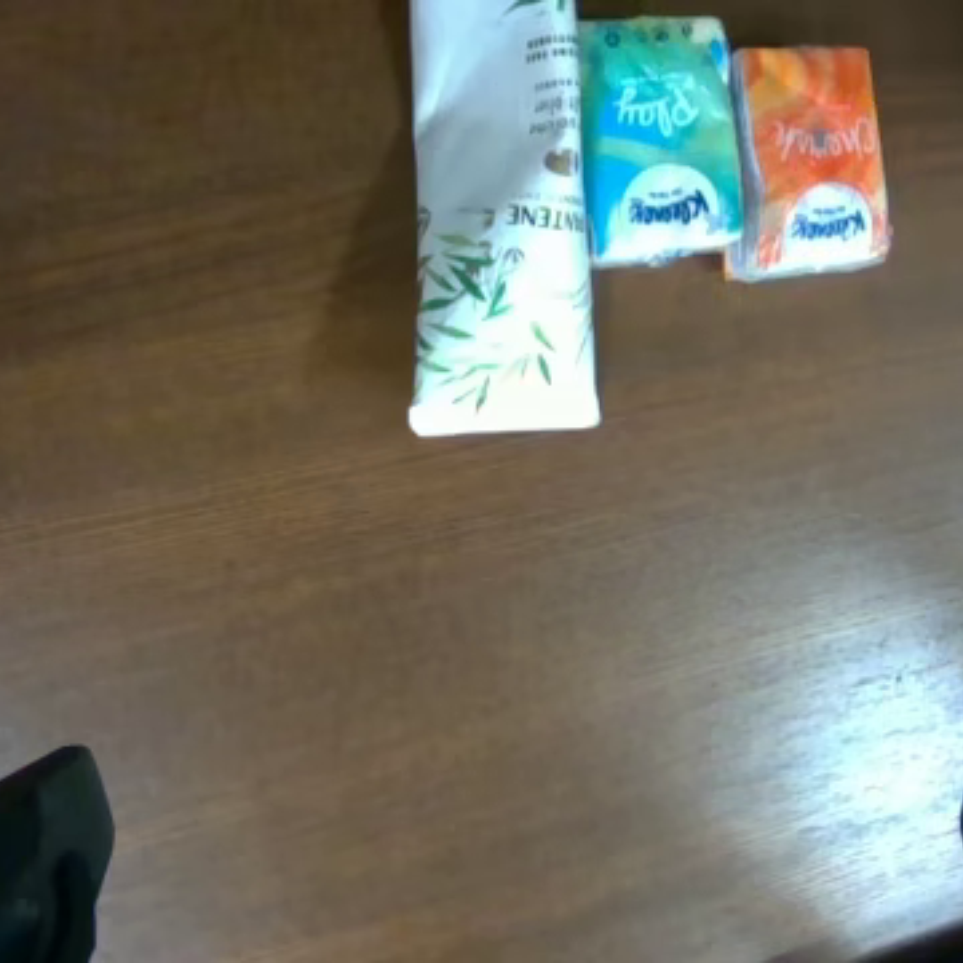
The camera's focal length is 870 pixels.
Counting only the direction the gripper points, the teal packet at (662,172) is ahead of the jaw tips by 22.5cm.
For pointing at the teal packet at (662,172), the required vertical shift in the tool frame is up.
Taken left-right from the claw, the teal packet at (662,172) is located 3.8cm to the right.
